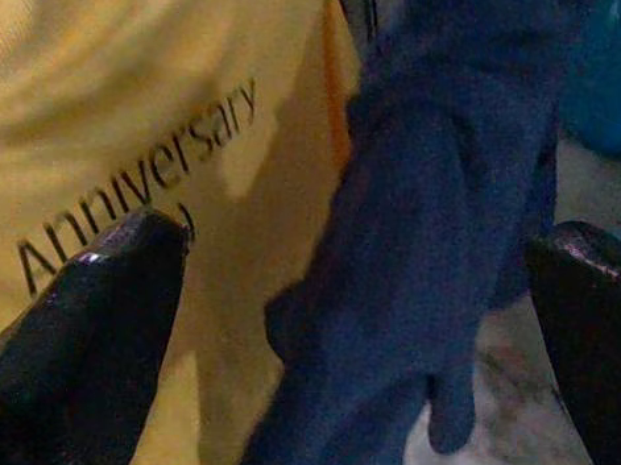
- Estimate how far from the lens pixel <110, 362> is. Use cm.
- 7.0 centimetres
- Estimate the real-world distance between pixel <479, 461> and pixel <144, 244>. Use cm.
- 83.2 centimetres
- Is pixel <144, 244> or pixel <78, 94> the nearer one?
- pixel <144, 244>
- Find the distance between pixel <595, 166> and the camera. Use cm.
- 57.0 centimetres
